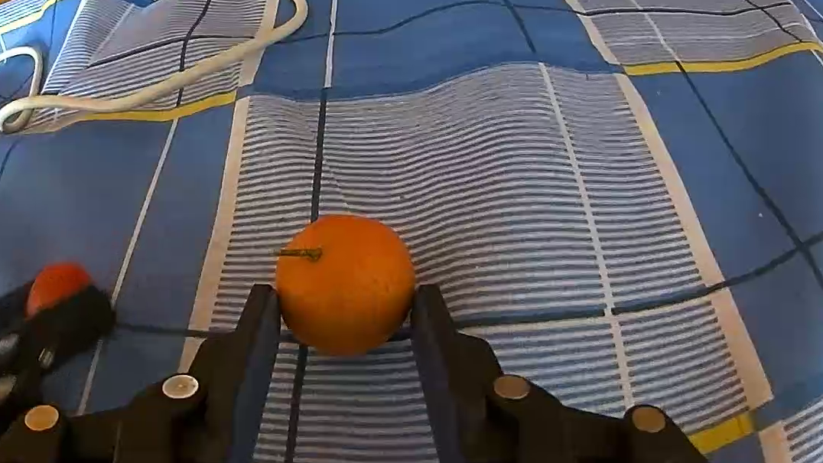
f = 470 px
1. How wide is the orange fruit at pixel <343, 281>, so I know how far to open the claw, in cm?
about 3.6 cm
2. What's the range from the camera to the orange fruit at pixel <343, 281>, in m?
about 0.114 m
